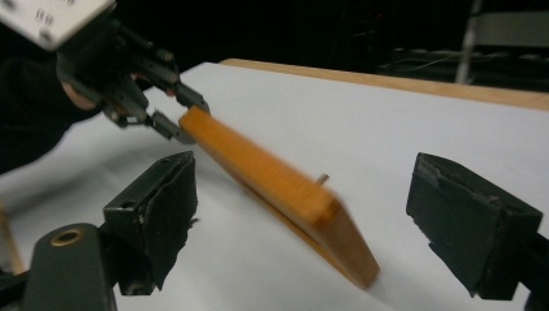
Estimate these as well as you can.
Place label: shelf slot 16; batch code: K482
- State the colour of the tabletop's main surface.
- White
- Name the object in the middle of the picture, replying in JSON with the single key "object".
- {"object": "wooden block"}
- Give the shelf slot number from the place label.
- Slot 16
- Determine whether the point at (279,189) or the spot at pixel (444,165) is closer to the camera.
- The spot at pixel (444,165).
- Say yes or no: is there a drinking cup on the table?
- No, there isn't.
